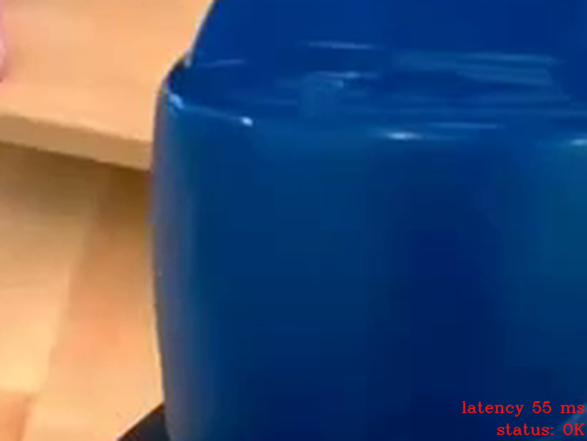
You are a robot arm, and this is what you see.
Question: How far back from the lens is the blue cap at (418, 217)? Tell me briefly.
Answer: Around 5.7 cm.

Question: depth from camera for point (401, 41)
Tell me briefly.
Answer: Maybe 7.0 cm.

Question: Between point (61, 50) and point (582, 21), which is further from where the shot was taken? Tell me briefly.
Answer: Probably point (61, 50).

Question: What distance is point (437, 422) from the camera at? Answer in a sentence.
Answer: Point (437, 422) sits about 6.0 cm away.

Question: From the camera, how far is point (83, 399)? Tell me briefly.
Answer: Close to 27.5 cm.

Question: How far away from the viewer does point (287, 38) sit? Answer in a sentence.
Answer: Point (287, 38) sits about 7.0 cm away.

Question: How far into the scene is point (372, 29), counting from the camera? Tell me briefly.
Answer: Close to 7.0 cm.

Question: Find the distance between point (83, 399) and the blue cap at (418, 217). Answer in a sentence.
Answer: It's about 23.5 cm.

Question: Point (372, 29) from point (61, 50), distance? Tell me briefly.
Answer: About 26.8 cm.

